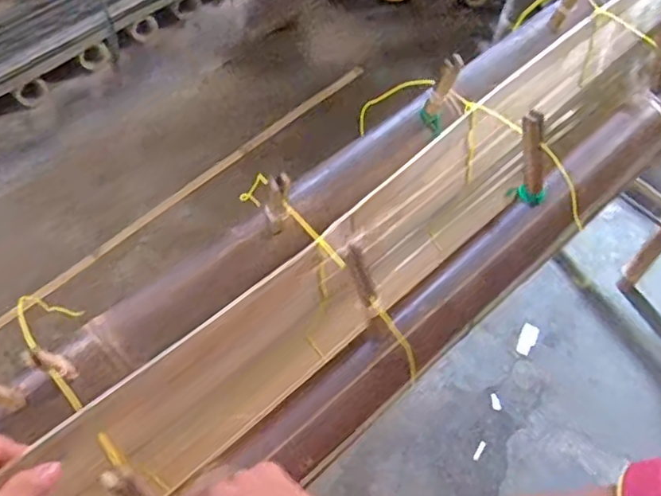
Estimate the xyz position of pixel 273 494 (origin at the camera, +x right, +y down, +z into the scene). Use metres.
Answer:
(-0.031, 0.135, 0.329)

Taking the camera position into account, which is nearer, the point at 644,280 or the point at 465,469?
the point at 465,469

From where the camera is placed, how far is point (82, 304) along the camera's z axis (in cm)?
138.5

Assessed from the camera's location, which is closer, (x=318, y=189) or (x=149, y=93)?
(x=318, y=189)

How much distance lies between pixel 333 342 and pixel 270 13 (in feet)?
4.431

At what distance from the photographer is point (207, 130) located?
5.762 ft

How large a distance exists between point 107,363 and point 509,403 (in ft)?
3.415

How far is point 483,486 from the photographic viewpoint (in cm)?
121.3

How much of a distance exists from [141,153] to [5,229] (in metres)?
0.381

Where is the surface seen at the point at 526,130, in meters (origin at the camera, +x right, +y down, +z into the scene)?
(0.149, -0.089, 0.449)

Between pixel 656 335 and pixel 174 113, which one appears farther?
pixel 174 113

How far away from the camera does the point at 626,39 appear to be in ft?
1.967

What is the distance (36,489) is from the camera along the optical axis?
0.336 meters

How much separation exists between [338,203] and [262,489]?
283 mm

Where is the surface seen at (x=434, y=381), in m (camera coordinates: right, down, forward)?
(0.227, 0.291, 1.296)

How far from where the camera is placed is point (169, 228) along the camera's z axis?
1465 millimetres

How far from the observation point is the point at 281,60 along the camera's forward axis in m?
1.829

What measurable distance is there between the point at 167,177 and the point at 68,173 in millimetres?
281

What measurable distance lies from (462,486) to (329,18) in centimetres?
139.0

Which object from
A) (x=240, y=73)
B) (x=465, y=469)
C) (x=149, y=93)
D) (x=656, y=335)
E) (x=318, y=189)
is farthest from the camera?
(x=240, y=73)

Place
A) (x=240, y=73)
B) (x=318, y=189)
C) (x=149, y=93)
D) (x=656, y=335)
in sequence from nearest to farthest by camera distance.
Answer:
(x=318, y=189)
(x=656, y=335)
(x=149, y=93)
(x=240, y=73)

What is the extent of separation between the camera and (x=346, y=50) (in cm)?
193.2

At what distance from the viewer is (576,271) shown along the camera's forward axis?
1431 millimetres
